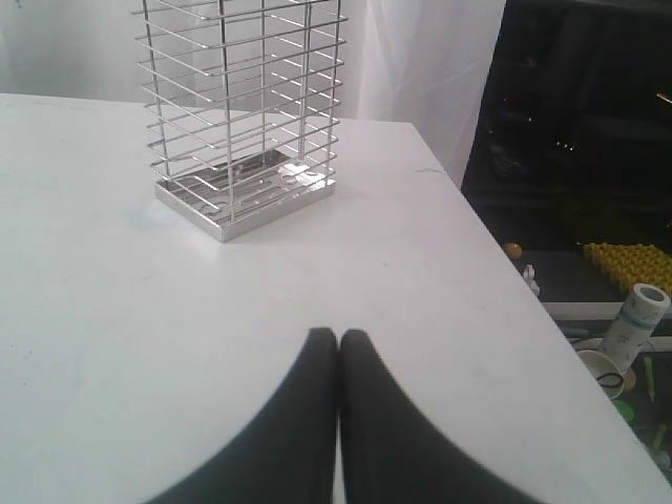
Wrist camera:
Tell me the distance from the camera to the spot at (154, 402).

319 mm.

Is distance camera to the spot at (651, 58) smaller than 1000 mm?

Nope.

If I'm looking through this camera, how far away is the paper cup at (643, 314)?

512 mm.

Is the spot at (477, 99) less than 500 mm out from the lens?

Nope.

Could you estimate how far the spot at (459, 152) is from the camera?

860 mm.

How far is the paper cup at (643, 314) from the spot at (154, 402)?

455 mm.

